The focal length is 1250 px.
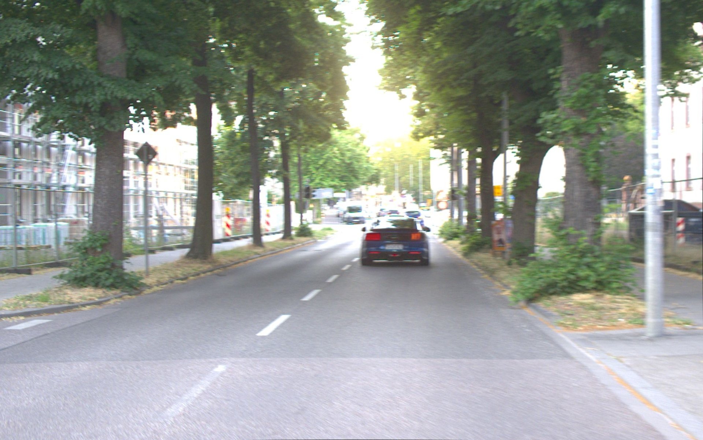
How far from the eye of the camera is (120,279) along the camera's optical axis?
23301 mm

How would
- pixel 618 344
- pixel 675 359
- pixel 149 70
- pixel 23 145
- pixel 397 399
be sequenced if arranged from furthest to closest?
pixel 23 145 > pixel 149 70 > pixel 618 344 > pixel 675 359 > pixel 397 399

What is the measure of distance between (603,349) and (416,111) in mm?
63609

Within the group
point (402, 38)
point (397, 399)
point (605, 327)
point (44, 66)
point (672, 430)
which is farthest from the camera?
point (402, 38)

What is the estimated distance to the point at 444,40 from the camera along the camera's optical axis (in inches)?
1683

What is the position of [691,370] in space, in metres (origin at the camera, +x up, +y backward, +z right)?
(-1.39, -11.32, 3.09)

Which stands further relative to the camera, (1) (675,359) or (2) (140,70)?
(2) (140,70)

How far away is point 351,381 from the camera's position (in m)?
10.7

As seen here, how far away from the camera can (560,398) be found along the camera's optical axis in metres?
9.77

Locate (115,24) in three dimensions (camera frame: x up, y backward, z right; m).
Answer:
(3.57, -23.59, -4.40)

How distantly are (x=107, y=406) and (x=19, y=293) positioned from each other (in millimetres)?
13318

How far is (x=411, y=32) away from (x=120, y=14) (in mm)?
15956

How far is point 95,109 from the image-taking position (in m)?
23.4

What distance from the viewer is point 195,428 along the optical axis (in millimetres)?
8507

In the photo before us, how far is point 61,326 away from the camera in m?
16.9

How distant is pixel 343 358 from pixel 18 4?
1482 cm

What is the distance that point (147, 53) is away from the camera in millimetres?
23617

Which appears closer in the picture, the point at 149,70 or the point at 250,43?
the point at 149,70

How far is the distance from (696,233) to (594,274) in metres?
16.7

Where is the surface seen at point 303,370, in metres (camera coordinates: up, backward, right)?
(-1.38, -11.26, -0.41)

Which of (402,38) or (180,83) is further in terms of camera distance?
(402,38)

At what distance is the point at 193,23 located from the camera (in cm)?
2661

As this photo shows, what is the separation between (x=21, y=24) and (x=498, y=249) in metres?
21.3
